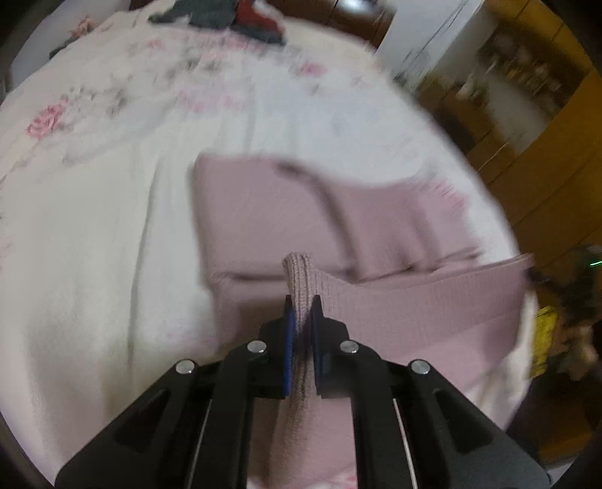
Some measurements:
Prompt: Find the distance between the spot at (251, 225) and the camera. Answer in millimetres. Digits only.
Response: 227

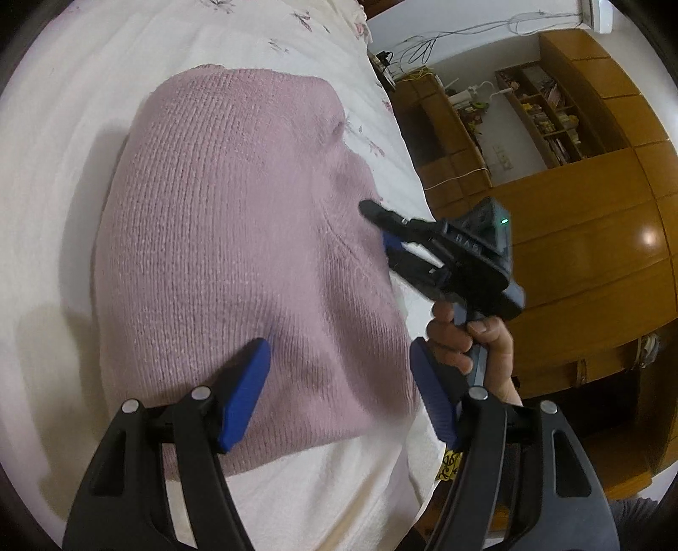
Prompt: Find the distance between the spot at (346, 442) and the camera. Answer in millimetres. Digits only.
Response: 193

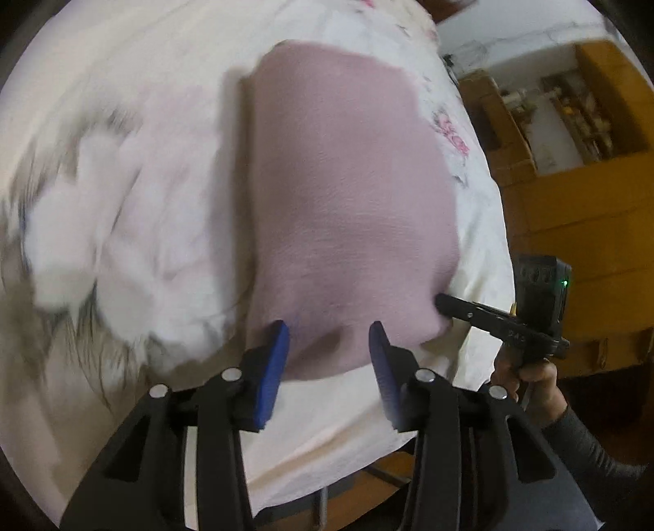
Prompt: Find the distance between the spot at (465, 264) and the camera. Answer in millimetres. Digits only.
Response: 322

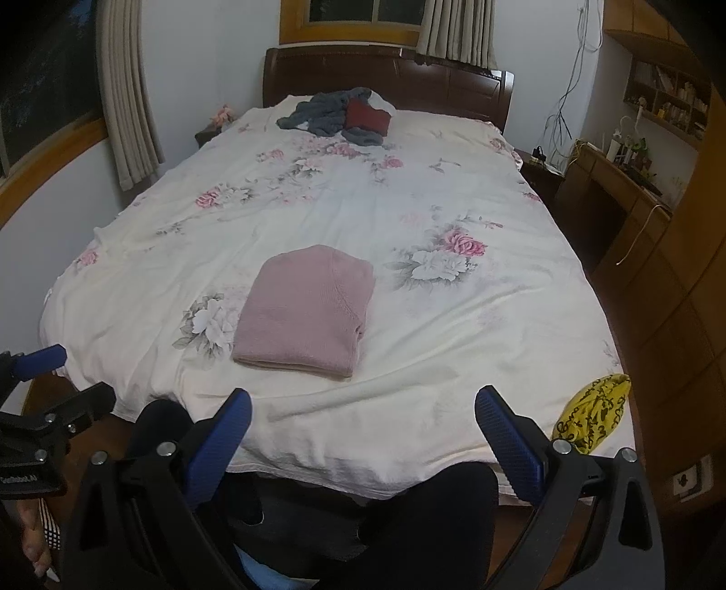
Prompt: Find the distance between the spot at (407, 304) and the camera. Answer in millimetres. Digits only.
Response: 545

